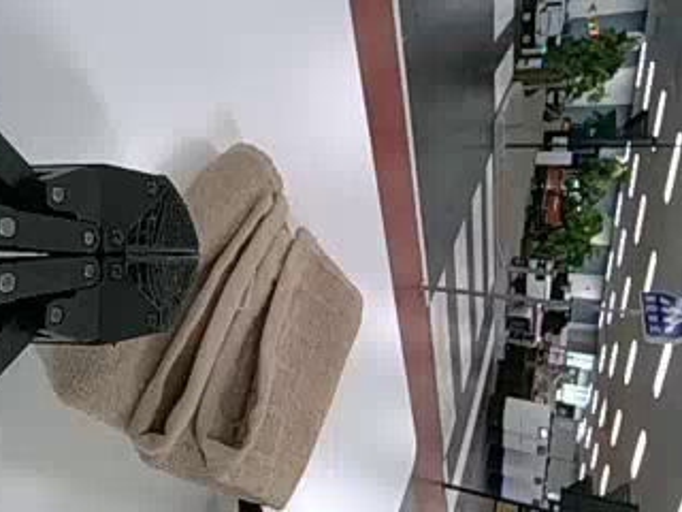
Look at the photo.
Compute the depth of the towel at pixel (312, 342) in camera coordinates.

13 inches

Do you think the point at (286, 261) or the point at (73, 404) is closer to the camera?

the point at (73, 404)

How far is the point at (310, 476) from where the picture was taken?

19 inches

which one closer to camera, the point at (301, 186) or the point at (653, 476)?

the point at (301, 186)

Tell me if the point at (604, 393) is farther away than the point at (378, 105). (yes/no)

yes

